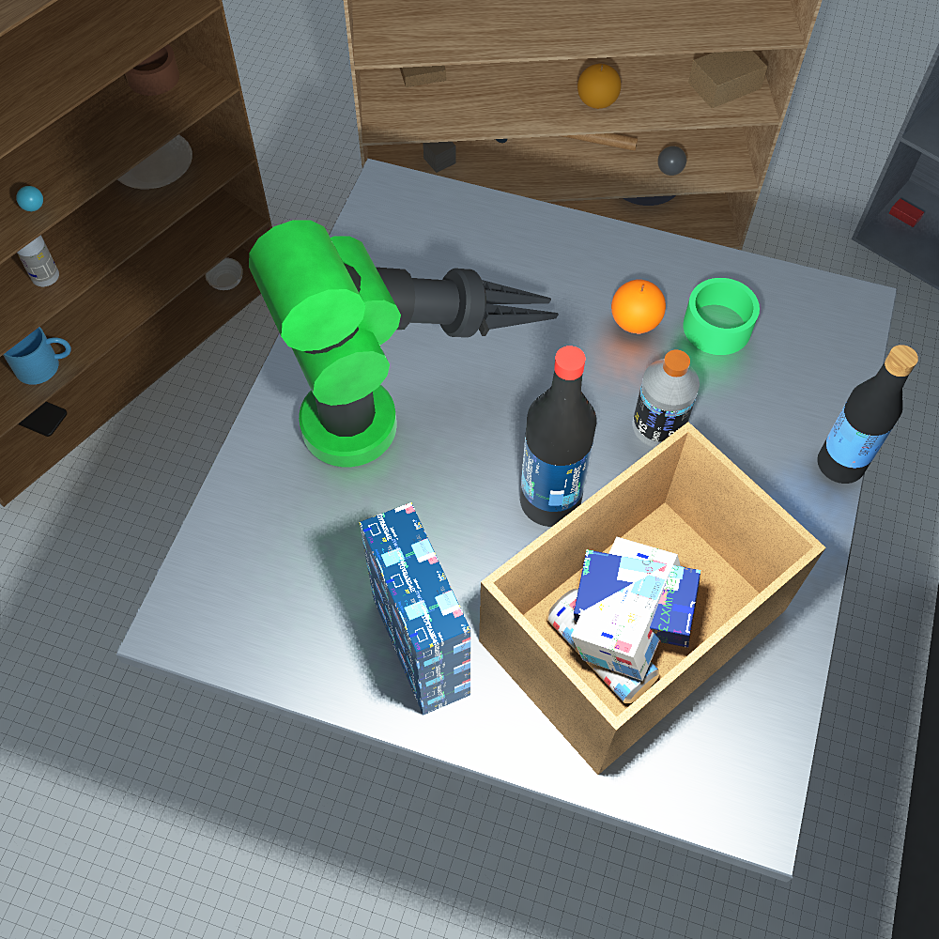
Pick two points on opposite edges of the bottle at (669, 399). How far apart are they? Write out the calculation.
Physical size ≈ 6.5 cm
Edge pixels: (640, 390), (692, 406)
Apparent size = √((692 − 640)² + (406 − 390)²) = 54 px
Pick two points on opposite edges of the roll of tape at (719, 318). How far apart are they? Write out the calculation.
Physical size ≈ 10.5 cm
Edge pixels: (708, 352), (732, 279)
Apparent size = √((732 − 708)² + (352 − 279)²) = 77 px
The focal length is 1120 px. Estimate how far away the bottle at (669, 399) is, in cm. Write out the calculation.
Distance from the camera = focal length × physical size ÷ apparent size = 1120 × 6.5 ÷ 54 = 134.8 cm
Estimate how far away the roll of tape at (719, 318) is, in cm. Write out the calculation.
Distance from the camera = focal length × physical size ÷ apparent size = 1120 × 10.5 ÷ 77 = 152.7 cm
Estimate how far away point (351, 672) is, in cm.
127.3
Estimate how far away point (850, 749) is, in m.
2.025
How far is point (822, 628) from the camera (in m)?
1.300
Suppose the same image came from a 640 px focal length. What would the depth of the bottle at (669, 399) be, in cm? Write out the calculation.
Distance from the camera = focal length × physical size ÷ apparent size = 640 × 6.5 ÷ 54 = 77.0 cm
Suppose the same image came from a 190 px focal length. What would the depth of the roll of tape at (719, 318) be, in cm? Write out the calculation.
Distance from the camera = focal length × physical size ÷ apparent size = 190 × 10.5 ÷ 77 = 25.9 cm
